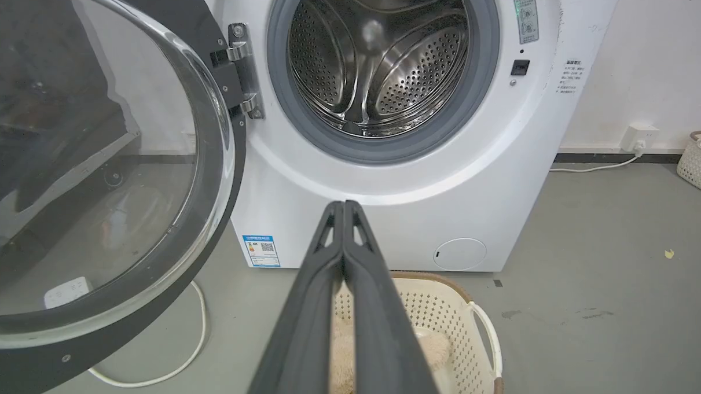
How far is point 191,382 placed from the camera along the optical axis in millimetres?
524

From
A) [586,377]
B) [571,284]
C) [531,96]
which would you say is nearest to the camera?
[531,96]

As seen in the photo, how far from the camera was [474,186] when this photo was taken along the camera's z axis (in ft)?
1.69

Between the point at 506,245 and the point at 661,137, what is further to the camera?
the point at 661,137

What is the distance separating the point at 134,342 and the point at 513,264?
2.942ft

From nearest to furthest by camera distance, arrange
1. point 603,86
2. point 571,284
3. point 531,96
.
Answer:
1. point 531,96
2. point 571,284
3. point 603,86

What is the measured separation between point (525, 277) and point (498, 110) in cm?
45.5

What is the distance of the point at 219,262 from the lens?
2.459 ft

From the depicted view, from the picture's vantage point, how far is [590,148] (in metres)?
1.03

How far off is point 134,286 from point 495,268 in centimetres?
67.9

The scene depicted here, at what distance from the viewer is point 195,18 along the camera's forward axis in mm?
318

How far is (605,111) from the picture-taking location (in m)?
0.95

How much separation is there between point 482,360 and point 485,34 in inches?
18.54

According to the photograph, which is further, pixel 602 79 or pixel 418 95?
pixel 602 79

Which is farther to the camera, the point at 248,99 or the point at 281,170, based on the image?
the point at 281,170

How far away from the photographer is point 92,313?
0.773ft

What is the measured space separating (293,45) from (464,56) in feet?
0.89

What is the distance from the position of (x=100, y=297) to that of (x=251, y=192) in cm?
30.6

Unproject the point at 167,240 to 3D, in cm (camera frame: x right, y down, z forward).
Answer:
(-22.9, 5.4, 35.0)

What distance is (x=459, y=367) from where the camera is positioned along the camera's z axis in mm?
480

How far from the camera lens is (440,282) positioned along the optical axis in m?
0.51

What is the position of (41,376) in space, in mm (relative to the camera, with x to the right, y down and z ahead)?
(-312, 182, 264)

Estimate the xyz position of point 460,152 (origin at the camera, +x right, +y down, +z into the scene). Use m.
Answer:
(0.192, -0.078, 0.494)
